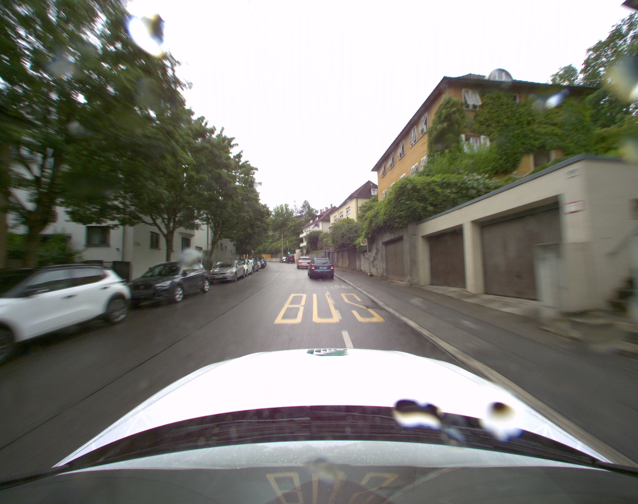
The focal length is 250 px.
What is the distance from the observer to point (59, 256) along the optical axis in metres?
11.3

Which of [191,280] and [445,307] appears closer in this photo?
[445,307]

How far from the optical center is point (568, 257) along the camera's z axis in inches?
181

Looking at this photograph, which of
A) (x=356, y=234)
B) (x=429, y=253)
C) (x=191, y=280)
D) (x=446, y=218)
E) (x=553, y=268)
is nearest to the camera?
(x=553, y=268)

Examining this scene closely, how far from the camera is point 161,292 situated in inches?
341

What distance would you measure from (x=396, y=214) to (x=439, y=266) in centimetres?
306

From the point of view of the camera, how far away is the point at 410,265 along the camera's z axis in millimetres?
11573

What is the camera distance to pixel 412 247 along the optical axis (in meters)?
11.6

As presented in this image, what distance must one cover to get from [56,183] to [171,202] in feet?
17.5

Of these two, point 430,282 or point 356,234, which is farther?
point 356,234

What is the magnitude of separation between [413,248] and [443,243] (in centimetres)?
174

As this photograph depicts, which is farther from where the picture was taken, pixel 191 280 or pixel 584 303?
pixel 191 280

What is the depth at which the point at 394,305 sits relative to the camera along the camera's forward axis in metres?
7.34

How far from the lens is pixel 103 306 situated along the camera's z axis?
6.05m

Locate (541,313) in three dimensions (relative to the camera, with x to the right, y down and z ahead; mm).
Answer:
(4299, 1175, 4697)

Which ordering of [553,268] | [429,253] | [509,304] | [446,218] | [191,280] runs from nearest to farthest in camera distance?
[553,268], [509,304], [446,218], [191,280], [429,253]

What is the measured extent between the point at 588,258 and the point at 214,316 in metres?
8.24

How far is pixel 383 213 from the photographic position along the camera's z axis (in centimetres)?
1285

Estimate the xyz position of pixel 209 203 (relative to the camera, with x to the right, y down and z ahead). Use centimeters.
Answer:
(-792, -349, 1825)

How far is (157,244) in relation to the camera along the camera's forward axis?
1900 centimetres

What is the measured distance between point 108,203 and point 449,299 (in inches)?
555

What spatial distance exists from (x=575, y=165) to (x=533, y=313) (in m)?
3.01

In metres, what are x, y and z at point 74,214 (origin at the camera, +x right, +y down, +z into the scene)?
(-11.65, -1.78, 12.13)
